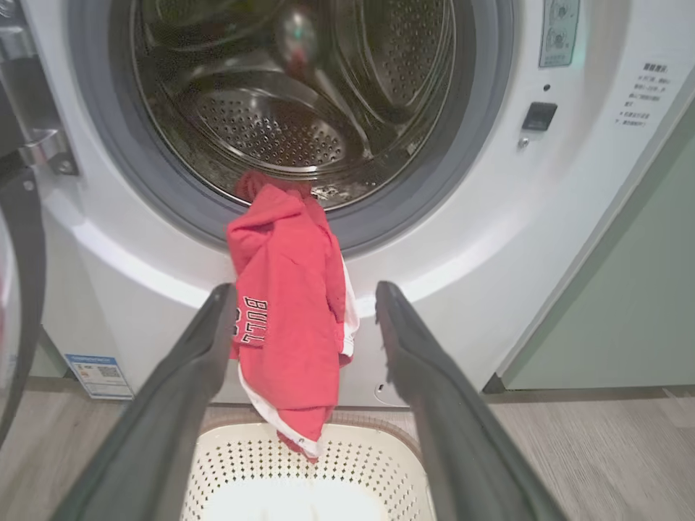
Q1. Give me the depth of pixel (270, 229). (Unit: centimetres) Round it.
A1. The depth is 37 cm.

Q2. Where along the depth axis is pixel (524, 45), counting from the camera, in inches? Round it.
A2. That's 11 in.

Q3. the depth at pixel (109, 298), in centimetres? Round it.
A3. That's 38 cm.

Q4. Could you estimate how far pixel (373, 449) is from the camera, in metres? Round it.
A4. Somewhere near 0.45 m.

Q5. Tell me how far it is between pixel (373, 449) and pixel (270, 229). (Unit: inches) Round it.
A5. It comes to 12 in.

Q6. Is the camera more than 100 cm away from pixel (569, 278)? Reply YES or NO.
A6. NO

